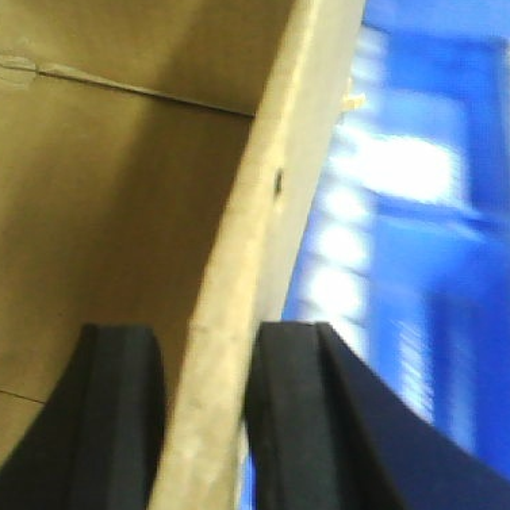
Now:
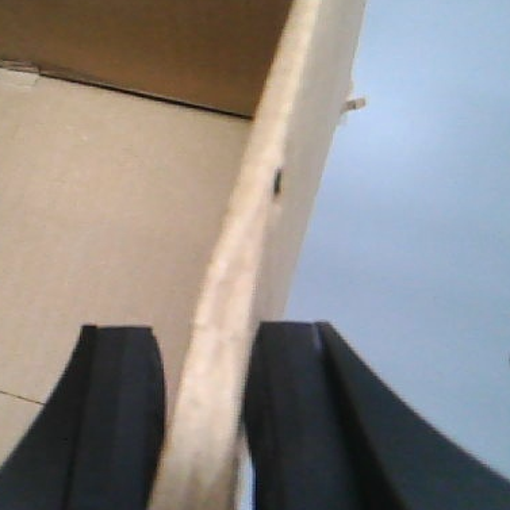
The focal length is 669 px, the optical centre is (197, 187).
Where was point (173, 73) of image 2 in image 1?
[173, 71]
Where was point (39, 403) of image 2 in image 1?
[39, 402]
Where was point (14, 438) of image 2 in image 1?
[12, 438]
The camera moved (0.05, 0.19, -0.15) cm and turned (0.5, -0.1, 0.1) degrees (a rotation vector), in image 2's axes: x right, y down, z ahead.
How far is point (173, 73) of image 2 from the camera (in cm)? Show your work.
In image 1: (173, 71)
Lens distortion: small
With the camera's turn undone = (173, 71) rotated by (-0.5, 0.1, -0.1) degrees = (174, 77)
Parallax in y = 77 - 73 = 4 px, too small to triangulate
Depth: about 31.4 cm
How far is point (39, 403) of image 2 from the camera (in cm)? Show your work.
In image 1: (39, 402)
Lens distortion: small
With the camera's turn undone = (39, 402) rotated by (-0.5, 0.1, -0.1) degrees = (40, 409)
Parallax in y = 409 - 403 = 6 px, too small to triangulate
Depth: about 28.4 cm
